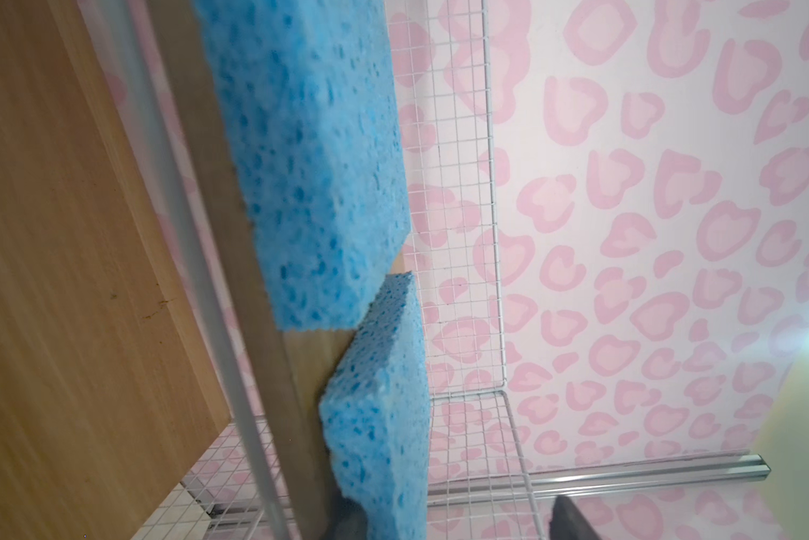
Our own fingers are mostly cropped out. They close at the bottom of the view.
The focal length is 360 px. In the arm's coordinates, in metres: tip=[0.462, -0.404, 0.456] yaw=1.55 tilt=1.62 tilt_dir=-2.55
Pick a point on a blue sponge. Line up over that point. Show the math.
Blue sponge: pixel (380, 435)
Going straight down, the gripper lands at: (402, 524)
Gap right in the image ≈ -0.024 m
Gap up in the image ≈ -0.014 m (as if seen from straight overhead; perspective puts the point's pixel above the landing spot)
Image right, in the arm's axes = (cos(yaw), sin(yaw)) = (cos(1.55), sin(1.55)) = (0.021, 1.000)
Image up, in the arm's axes = (-sin(yaw), cos(yaw)) = (-1.000, 0.021)
Move = gap right × image right + gap up × image up = -0.024 × (0.021, 1.000) + (-0.014) × (-1.000, 0.021) = (0.013, -0.024) m
Goal = tip + move = (0.462, -0.404) + (0.013, -0.024) = (0.475, -0.428) m
Distance to move = √(0.013² + (-0.024)²) = 0.027 m
Lined up before the move (within 0.02 m)? 0.027 ≥ 0.02, so no
